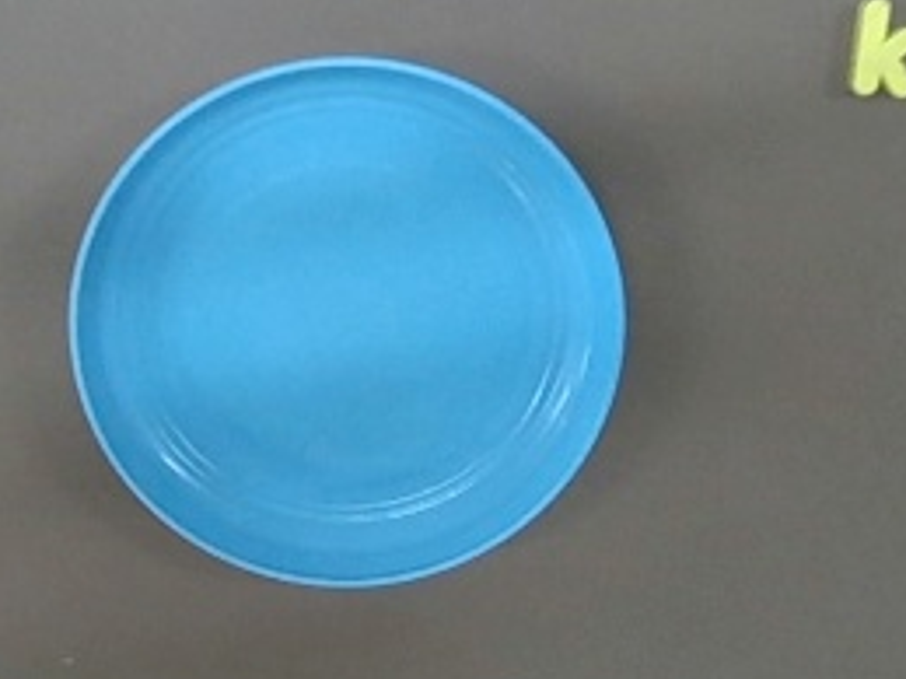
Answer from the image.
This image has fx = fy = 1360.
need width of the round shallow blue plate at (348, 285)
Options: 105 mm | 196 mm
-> 196 mm
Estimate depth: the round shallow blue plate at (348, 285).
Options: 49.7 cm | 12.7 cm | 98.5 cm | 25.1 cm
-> 49.7 cm
